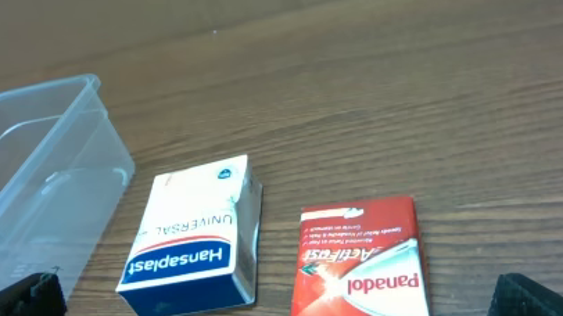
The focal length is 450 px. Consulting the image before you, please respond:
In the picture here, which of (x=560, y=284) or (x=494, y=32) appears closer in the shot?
(x=560, y=284)

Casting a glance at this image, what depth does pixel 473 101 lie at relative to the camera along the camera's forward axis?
365 millimetres

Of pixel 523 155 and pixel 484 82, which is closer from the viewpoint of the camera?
pixel 523 155

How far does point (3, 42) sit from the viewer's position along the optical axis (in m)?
0.709

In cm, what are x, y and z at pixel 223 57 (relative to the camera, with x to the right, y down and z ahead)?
(-7.3, -12.7, 55.9)

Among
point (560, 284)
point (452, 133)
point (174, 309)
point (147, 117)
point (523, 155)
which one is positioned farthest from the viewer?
point (147, 117)

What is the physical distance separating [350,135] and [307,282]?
0.164 m

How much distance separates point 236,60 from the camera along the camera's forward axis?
0.543m

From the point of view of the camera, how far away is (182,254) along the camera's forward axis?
0.279 metres

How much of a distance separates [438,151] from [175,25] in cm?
45.9

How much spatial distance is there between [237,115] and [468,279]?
0.878 ft

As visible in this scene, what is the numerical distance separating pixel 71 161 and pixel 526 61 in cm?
38.0

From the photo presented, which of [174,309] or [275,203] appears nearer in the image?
[174,309]

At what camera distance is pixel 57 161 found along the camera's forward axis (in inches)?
12.61

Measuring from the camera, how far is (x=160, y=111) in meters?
0.502

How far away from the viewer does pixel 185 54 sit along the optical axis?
601 millimetres

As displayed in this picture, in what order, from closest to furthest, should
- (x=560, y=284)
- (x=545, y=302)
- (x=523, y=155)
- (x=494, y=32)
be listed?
(x=545, y=302), (x=560, y=284), (x=523, y=155), (x=494, y=32)

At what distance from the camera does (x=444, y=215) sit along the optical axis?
0.293 meters

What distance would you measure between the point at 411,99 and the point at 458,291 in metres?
0.185

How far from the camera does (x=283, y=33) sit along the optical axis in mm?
561

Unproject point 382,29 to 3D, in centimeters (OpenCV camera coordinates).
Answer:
(11.1, -14.3, 49.4)

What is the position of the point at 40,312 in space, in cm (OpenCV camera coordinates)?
(-4.8, 3.0, 8.9)

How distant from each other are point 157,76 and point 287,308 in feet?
1.290
